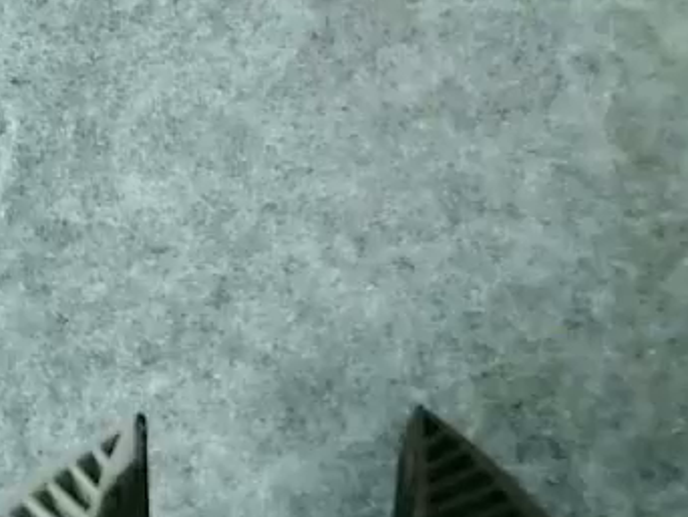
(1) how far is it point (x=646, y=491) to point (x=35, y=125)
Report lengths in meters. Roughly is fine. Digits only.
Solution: 0.14
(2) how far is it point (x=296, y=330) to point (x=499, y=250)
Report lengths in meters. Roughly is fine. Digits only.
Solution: 0.04
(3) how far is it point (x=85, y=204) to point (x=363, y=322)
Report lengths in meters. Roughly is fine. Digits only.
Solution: 0.06
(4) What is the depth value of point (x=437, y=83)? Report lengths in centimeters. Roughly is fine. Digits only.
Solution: 17
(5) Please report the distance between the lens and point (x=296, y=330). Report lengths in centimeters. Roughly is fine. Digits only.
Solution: 16
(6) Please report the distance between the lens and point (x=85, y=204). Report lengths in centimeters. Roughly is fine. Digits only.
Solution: 18
